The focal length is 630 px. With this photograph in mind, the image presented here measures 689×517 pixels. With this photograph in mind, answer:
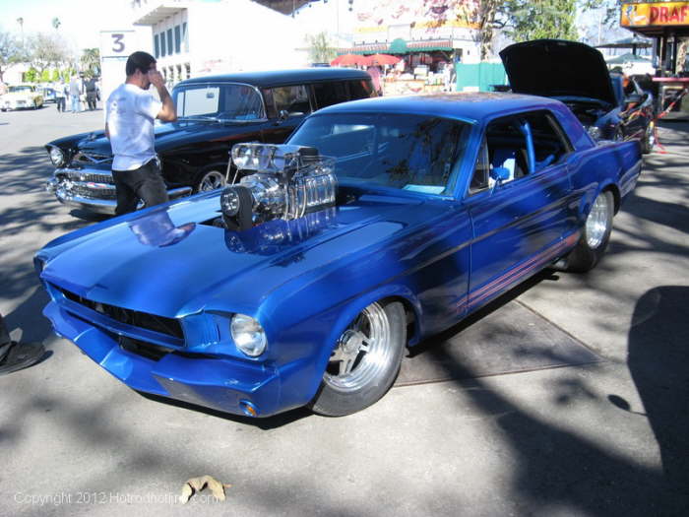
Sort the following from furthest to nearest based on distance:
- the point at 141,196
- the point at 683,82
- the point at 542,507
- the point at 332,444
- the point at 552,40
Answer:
the point at 683,82 → the point at 552,40 → the point at 141,196 → the point at 332,444 → the point at 542,507

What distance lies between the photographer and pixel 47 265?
11.2 feet

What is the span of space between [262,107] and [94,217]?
2.47 metres

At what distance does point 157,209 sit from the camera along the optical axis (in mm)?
4207

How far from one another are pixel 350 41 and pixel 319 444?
54360mm

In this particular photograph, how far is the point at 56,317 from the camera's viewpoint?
11.4ft

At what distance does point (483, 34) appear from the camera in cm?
3947

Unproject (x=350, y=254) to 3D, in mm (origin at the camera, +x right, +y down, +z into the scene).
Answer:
(30, -19, 3000)

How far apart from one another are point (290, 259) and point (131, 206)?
10.3 feet

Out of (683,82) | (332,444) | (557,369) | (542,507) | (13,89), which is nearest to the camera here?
(542,507)

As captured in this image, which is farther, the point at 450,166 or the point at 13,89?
the point at 13,89

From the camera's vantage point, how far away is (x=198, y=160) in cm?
697

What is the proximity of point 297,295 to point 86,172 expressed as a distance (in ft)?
16.9

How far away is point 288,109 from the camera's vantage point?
7.86 metres

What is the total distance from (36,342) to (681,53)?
34570mm

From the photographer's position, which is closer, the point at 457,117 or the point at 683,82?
the point at 457,117

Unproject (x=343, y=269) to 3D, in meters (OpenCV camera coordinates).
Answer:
(-0.01, 0.05, 2.89)

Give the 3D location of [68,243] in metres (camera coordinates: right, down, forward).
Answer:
(-1.60, -0.09, 3.67)

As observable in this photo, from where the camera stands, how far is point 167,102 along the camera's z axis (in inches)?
210

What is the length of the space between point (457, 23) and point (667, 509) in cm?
4806

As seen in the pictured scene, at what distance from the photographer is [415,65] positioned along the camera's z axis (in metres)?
50.0

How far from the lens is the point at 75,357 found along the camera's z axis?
402cm

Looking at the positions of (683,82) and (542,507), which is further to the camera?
(683,82)
